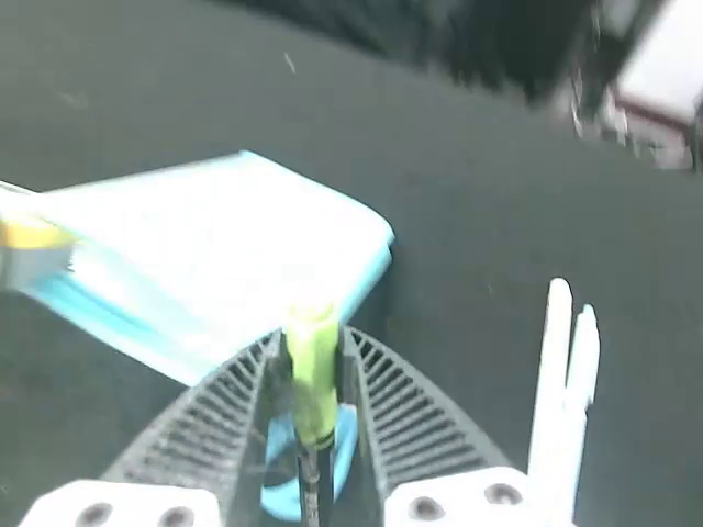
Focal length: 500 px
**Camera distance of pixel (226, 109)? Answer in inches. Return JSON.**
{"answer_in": 15.8}

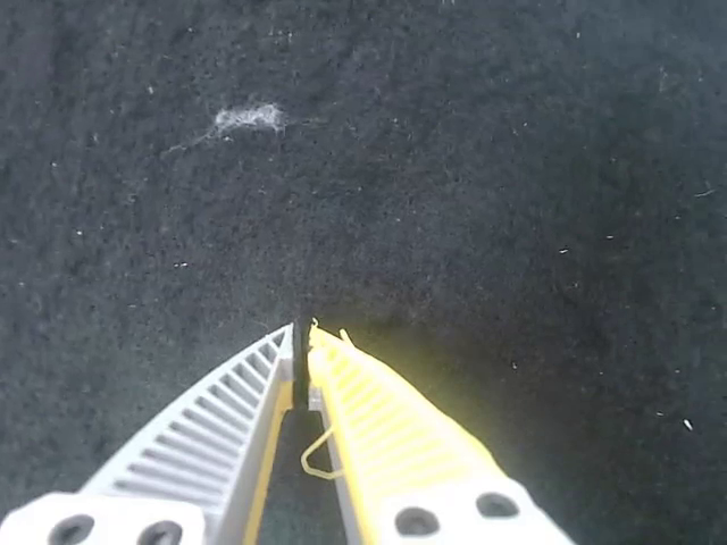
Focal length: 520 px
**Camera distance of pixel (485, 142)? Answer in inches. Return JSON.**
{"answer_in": 5.7}

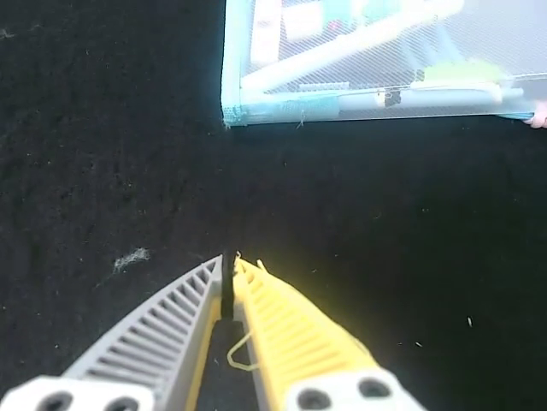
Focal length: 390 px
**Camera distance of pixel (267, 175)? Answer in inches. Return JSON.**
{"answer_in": 8.6}

